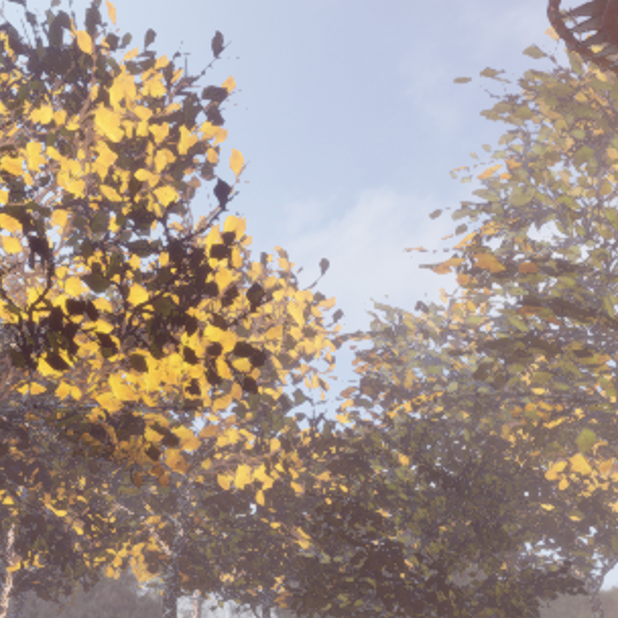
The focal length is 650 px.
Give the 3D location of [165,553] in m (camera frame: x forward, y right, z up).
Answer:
(43.96, -10.23, -17.03)

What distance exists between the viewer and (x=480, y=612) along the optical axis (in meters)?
32.3

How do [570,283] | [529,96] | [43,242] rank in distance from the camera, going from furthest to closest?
[529,96], [570,283], [43,242]

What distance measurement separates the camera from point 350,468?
40.1 meters

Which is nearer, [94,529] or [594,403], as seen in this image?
[594,403]

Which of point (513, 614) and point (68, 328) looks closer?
point (68, 328)

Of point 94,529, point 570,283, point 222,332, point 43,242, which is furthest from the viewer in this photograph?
point 94,529

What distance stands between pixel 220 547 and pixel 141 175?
1192 inches

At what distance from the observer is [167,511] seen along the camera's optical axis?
5010cm

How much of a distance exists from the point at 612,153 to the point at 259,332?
24876mm

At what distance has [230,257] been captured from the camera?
21547mm

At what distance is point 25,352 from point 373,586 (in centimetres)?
2278

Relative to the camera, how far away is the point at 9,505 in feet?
131

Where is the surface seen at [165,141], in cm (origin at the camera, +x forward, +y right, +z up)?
(3081, -713, 811)

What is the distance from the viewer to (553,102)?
138 feet

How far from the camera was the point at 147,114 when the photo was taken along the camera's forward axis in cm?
2575

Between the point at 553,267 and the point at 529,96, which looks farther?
the point at 529,96

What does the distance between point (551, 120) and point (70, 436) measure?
3436cm

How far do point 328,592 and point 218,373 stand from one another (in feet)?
66.4

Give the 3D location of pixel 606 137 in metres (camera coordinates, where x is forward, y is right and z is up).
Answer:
(39.62, 16.07, 9.58)

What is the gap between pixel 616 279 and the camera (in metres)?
34.5

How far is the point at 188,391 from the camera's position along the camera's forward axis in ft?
76.1

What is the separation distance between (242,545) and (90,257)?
28.2 m
